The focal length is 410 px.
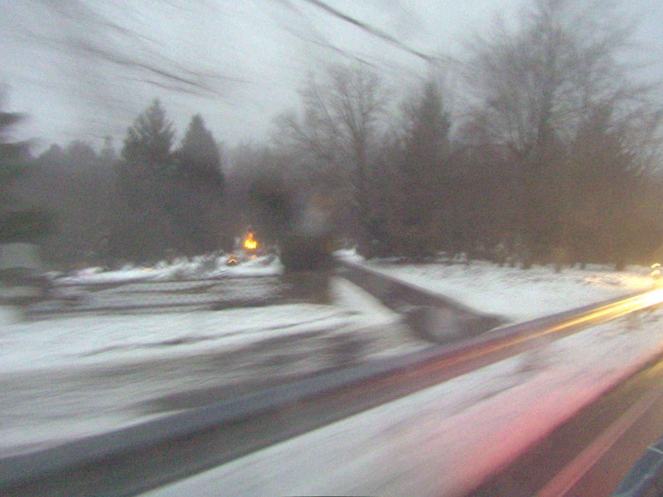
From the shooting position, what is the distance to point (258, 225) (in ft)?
236

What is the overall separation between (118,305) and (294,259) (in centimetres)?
500

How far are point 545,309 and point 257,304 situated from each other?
913 cm

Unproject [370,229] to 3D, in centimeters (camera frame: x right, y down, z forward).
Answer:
(323, -155, 3434)

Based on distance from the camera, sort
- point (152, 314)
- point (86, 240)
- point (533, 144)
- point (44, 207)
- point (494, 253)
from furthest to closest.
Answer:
1. point (86, 240)
2. point (494, 253)
3. point (533, 144)
4. point (44, 207)
5. point (152, 314)

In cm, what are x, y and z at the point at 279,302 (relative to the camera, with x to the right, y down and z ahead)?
(-151, 151, 1194)

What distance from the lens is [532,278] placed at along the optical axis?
17091 millimetres

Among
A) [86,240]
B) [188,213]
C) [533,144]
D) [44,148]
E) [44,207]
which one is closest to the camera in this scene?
[44,148]

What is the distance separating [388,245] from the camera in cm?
4184

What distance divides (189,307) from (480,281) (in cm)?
1269

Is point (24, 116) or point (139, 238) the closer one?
point (24, 116)

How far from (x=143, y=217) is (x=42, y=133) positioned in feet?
197

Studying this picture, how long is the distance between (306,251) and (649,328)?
27.6 ft

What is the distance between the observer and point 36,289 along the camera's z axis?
416 inches

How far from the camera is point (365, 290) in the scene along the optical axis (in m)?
15.5

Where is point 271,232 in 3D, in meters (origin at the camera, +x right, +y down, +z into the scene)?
(-10.63, -2.83, 73.09)

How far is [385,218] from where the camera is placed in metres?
31.4

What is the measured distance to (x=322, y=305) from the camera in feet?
39.7

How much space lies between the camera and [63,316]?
35.1ft

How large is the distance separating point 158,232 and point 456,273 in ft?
165

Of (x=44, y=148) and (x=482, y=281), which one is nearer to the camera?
(x=44, y=148)

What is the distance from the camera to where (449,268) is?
2424 cm

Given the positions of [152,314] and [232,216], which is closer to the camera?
[152,314]
